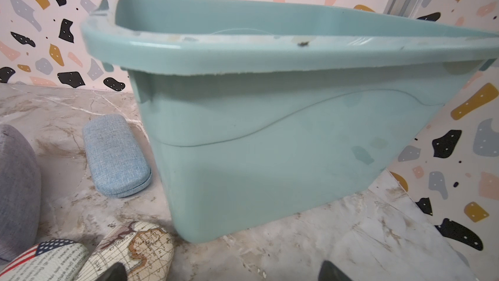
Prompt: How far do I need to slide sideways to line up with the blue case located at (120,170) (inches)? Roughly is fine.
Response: 5 inches to the left.

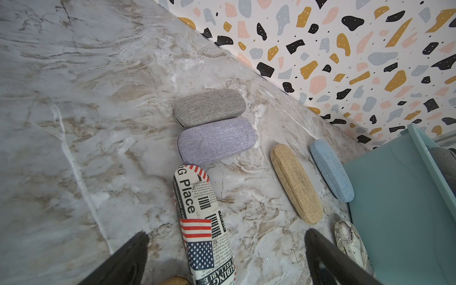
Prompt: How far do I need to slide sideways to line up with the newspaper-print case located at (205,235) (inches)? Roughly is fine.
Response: 1 inch to the left.

